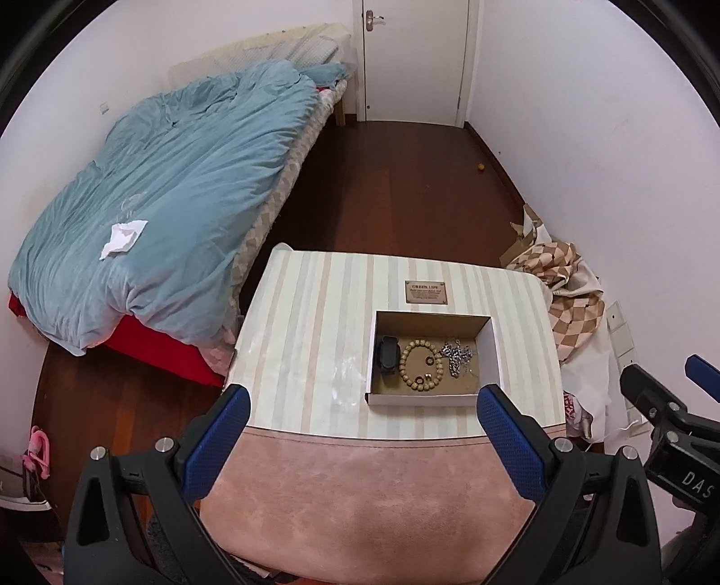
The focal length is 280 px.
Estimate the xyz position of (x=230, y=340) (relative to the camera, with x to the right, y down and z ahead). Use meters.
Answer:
(-0.268, 0.073, 0.515)

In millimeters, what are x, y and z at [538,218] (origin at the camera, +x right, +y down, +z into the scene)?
(733, -361, 937)

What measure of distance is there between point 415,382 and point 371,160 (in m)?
1.580

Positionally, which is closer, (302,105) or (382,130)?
(302,105)

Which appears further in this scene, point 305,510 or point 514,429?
point 305,510

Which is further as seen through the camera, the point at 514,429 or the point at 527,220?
the point at 527,220

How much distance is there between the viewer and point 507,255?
0.951 metres

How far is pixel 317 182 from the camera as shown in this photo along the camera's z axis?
57.70 inches

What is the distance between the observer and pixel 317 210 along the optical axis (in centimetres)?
131.8

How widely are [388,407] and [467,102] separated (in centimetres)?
246.8

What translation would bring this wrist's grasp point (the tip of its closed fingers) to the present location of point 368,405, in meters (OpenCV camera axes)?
(0.010, 0.111, 0.253)

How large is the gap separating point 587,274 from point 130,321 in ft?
4.459

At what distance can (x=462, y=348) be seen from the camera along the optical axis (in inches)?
16.78

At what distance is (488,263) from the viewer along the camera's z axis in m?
1.122

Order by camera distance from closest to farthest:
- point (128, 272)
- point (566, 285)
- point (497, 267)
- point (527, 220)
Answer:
point (128, 272)
point (566, 285)
point (527, 220)
point (497, 267)

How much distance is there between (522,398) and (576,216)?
912 mm

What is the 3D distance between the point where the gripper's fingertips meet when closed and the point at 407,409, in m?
0.283

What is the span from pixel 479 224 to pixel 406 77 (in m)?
1.480

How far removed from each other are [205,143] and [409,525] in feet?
3.322

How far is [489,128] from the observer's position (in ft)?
5.031

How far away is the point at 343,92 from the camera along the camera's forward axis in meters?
1.413

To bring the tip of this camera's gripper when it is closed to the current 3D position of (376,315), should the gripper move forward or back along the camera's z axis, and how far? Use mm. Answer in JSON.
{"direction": "forward", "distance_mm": 262}

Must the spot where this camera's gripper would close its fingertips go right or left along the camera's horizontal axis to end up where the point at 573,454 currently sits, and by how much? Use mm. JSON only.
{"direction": "right", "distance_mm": 65}

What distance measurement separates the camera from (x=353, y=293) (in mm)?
491

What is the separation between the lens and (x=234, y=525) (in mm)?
274

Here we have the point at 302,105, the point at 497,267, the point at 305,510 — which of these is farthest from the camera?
the point at 497,267

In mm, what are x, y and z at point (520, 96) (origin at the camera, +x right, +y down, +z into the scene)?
(887, -1168, 1019)
